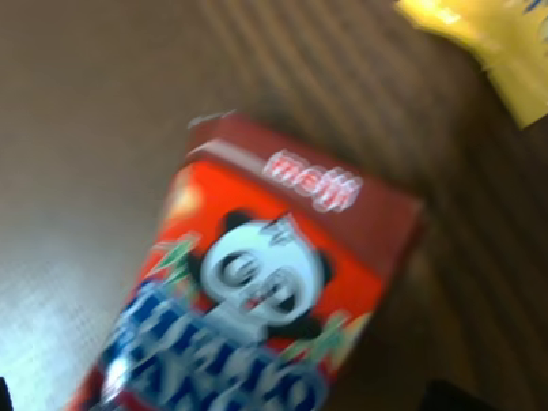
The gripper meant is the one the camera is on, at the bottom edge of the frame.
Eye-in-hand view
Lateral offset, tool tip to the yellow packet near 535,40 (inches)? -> From here, 4 inches right.
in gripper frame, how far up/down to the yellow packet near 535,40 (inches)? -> The up/down offset of the yellow packet near 535,40 from the tool axis, in the tool frame, is 3 inches up.
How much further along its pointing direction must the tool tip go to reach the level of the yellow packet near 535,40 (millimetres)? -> 83 millimetres or so.
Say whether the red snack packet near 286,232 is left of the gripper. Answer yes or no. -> no
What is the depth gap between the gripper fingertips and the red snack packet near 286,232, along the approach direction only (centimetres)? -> It's 3 centimetres.
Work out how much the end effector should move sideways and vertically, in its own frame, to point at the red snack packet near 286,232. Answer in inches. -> Move the gripper 1 inch right and 1 inch up.
